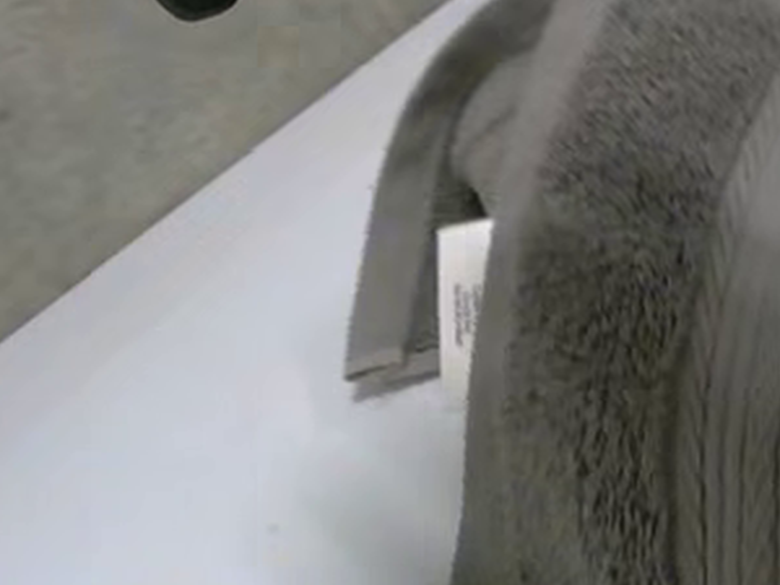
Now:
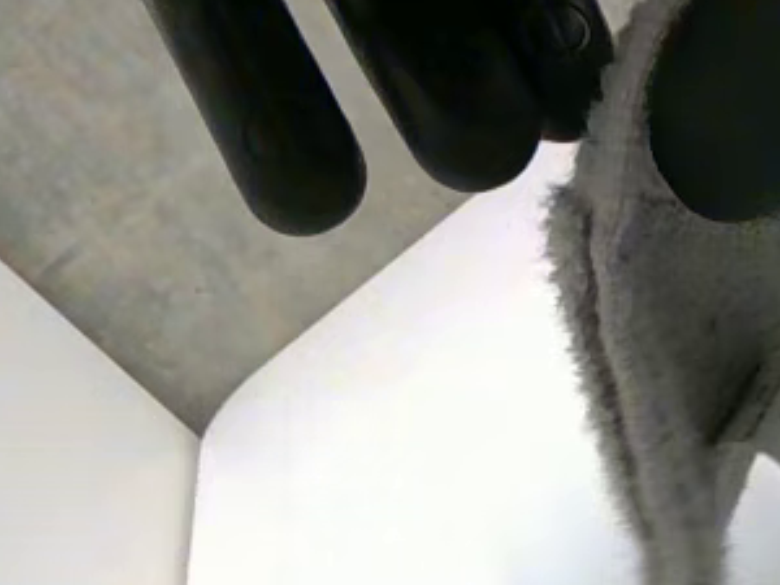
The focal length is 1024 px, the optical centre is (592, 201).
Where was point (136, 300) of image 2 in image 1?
out of view
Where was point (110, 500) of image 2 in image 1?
out of view
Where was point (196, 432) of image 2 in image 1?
out of view
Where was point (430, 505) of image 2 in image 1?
out of view
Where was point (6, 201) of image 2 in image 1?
out of view
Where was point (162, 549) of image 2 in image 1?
out of view
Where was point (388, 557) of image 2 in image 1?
out of view
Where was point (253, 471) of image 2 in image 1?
out of view
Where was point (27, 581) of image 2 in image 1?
out of view
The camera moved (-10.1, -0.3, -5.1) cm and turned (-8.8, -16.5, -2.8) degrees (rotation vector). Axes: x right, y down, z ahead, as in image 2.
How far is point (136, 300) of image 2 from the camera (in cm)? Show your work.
Same point in image 1: out of view, so can't triangulate
Depth ≈ 65.3 cm
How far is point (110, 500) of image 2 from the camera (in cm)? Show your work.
Same point in image 1: out of view, so can't triangulate
Depth ≈ 53.3 cm
